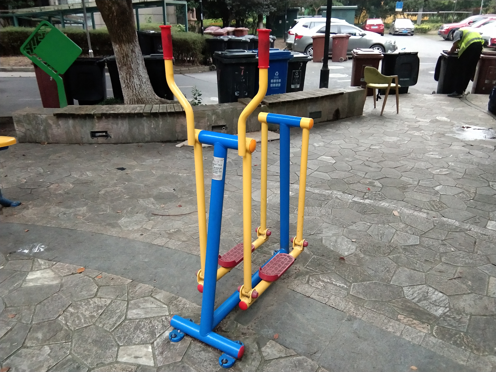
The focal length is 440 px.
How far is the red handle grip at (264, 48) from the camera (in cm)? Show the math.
Opposite edges: (264, 28), (264, 68)
Real size ≈ 15.7 cm
Apparent size = 68 - 28 = 40 px
Distance from the camera = focal length * real size / apparent size = 440 * 15.7 / 40 = 172.7 cm
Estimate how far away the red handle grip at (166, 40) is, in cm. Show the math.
Opposite edges: (165, 25), (167, 59)
Real size ≈ 15.5 cm
Apparent size = sqrt((167 - 165)^2 + (59 - 25)^2) = 34 px
Distance from the camera = focal length * real size / apparent size = 440 * 15.5 / 34 = 200.6 cm
